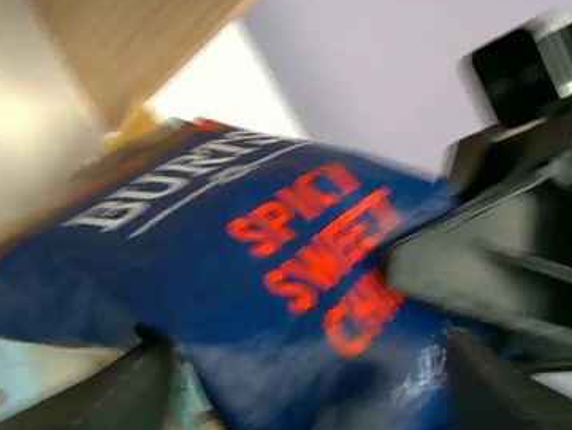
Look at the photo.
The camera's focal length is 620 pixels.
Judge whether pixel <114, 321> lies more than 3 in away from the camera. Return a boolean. true
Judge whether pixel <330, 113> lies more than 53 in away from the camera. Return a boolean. false
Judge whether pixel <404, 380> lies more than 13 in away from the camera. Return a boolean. false
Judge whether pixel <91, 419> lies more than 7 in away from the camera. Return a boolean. false
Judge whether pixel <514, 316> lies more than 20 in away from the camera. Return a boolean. false
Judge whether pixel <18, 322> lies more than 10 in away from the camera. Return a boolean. false
